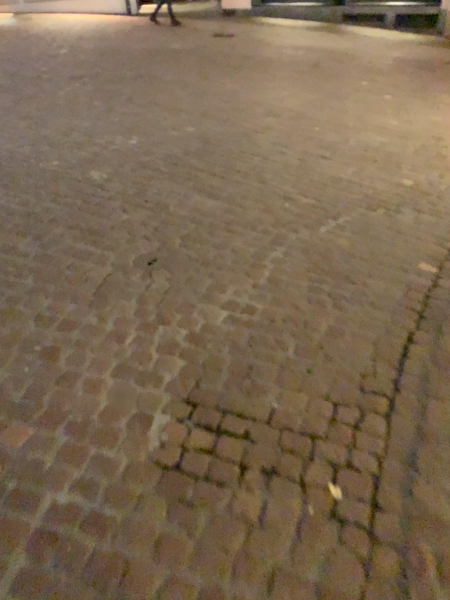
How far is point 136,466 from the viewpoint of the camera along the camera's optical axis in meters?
1.48

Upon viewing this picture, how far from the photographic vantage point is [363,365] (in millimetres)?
1905

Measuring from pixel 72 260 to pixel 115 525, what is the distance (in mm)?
1542

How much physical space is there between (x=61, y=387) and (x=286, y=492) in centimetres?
87

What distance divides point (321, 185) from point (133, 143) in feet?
5.72

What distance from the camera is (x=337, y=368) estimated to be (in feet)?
6.19

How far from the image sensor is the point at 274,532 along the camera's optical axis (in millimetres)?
1308

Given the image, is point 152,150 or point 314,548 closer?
point 314,548

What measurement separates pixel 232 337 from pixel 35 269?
1.11 meters

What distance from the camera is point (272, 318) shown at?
2.15m

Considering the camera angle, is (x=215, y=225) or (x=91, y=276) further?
(x=215, y=225)

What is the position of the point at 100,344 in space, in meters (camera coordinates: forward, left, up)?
(1.96, 0.49, -0.20)

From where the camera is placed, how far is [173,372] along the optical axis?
1843 mm

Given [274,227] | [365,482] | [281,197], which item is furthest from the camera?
[281,197]

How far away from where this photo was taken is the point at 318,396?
176 cm

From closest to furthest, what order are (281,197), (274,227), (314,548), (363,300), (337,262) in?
(314,548)
(363,300)
(337,262)
(274,227)
(281,197)

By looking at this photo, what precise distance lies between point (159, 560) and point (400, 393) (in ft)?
3.34

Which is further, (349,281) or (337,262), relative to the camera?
(337,262)

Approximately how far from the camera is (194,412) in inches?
66.2

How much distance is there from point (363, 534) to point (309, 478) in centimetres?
21

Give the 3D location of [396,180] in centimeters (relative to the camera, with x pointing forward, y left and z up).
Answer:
(373, -131, 86)

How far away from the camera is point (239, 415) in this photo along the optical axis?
1680 millimetres

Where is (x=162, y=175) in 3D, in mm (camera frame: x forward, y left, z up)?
(3627, 460, 871)
